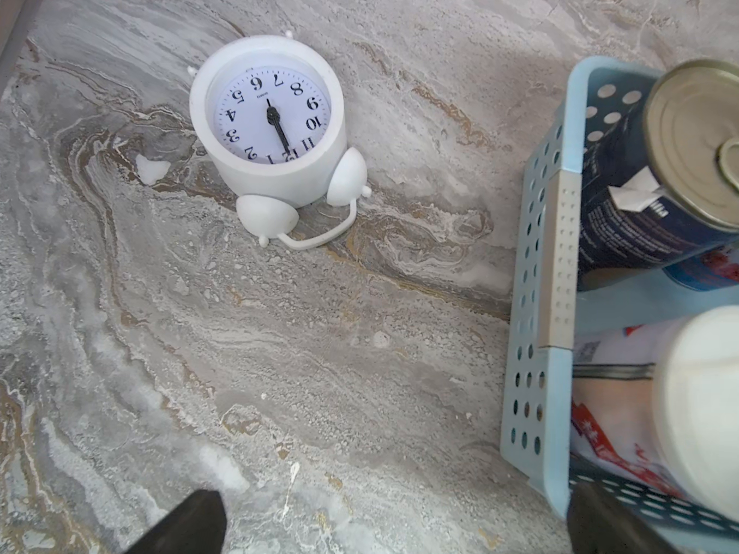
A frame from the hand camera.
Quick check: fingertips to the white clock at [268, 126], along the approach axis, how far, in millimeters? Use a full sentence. Along the gripper's pointing direction, the white clock at [268, 126] lies ahead of the fingertips by 175 mm.
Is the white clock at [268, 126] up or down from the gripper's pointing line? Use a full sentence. To aim directly at the white clock at [268, 126], the end effector must shift, in its own frame, up.
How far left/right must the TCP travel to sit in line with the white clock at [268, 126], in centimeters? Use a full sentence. The lateral shift required before the jaws line up with the white clock at [268, 126] is 7.7 cm to the left.
